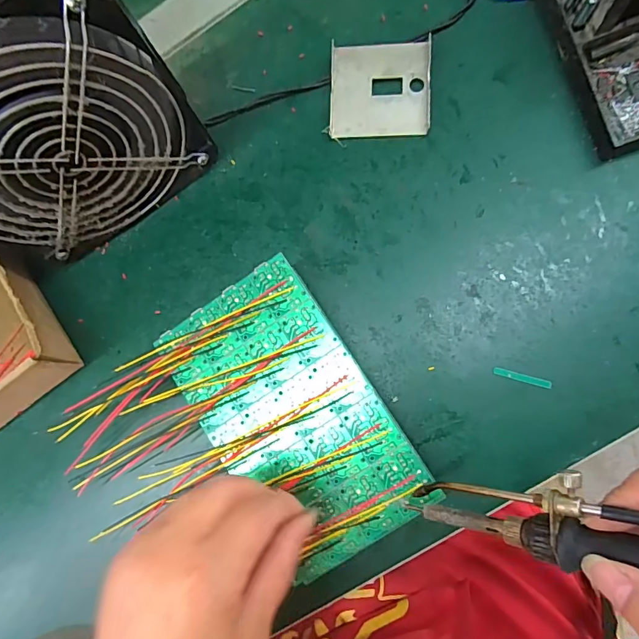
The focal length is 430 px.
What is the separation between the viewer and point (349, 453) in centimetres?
25.0

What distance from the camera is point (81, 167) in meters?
0.26

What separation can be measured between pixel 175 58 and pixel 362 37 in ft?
0.47

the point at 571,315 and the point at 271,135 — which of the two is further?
the point at 271,135

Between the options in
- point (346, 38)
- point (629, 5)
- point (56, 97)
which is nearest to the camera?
point (56, 97)

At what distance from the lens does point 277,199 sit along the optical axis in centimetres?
31.7

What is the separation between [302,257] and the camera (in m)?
0.30

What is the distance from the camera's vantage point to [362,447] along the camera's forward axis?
25.0 centimetres

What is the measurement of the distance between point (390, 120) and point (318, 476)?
0.807 ft

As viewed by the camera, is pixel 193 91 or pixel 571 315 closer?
pixel 571 315

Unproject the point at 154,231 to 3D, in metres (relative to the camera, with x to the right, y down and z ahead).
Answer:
(-0.123, -0.064, 0.329)

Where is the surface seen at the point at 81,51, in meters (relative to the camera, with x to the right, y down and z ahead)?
(-0.109, -0.121, 0.211)

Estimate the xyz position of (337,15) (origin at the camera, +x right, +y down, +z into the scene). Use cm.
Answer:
(1.4, -22.1, 33.6)

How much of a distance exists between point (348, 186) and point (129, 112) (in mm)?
141

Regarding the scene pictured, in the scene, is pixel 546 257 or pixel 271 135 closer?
pixel 546 257

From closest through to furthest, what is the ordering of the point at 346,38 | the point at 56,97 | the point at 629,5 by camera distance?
1. the point at 56,97
2. the point at 629,5
3. the point at 346,38

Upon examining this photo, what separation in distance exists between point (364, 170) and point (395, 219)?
4.2 centimetres

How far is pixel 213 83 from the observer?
0.34 meters

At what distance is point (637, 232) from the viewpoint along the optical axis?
0.28 metres

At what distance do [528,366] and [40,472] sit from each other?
13.87 inches

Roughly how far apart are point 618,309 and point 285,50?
0.970 ft

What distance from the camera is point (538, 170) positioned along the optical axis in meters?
0.29

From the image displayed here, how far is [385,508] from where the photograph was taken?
0.24 metres
